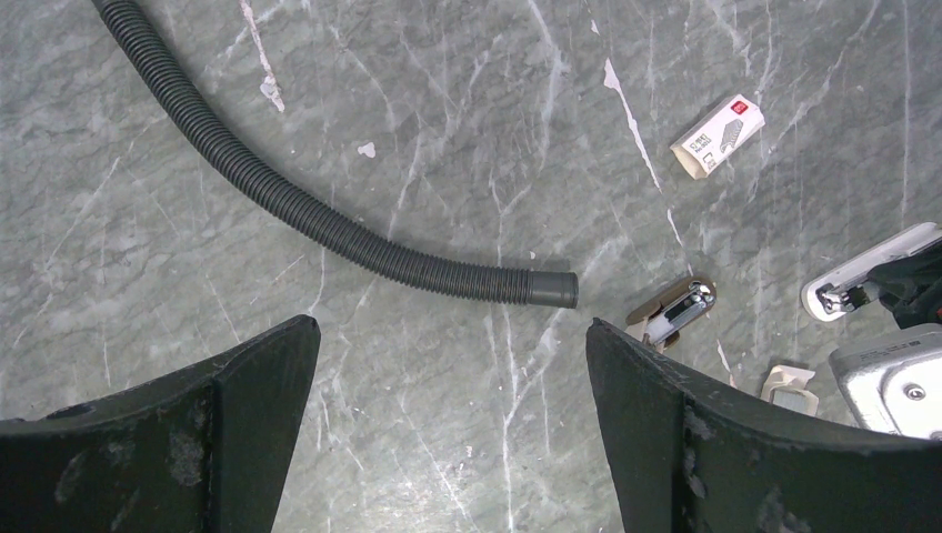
[request] How far to go forward till I'm level with the small white staple box @ 734,121?
[reply] 19.7 centimeters.
[request] How far forward until the jaws are level with the black corrugated hose @ 504,285?
[reply] 11.0 centimeters.
[request] Is the gripper more to the left than the small white staple box @ 734,121 is? (yes/no)
[reply] Yes.
